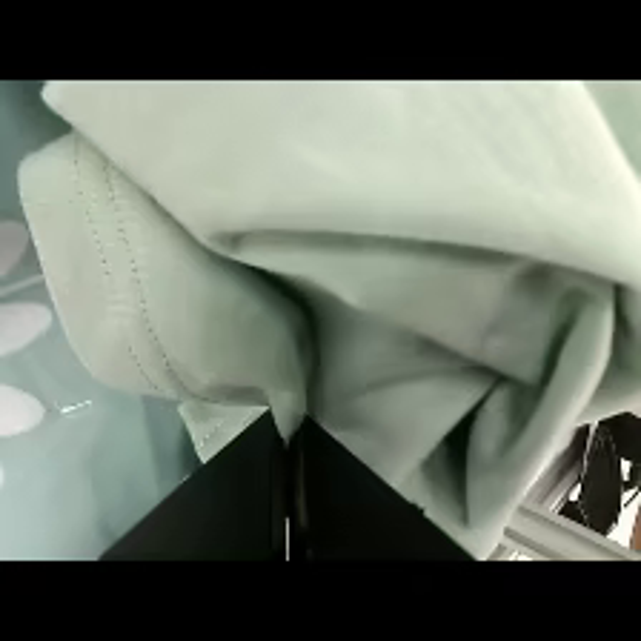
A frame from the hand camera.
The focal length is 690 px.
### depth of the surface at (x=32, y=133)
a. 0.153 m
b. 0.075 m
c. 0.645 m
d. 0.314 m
a

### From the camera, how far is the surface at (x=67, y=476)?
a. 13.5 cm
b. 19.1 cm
b

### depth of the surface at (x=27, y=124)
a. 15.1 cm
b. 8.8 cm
a

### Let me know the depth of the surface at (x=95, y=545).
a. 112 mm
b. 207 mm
b

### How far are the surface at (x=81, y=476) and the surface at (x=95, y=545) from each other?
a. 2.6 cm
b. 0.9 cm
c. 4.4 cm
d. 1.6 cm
a

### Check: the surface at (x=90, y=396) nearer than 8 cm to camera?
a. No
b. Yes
a

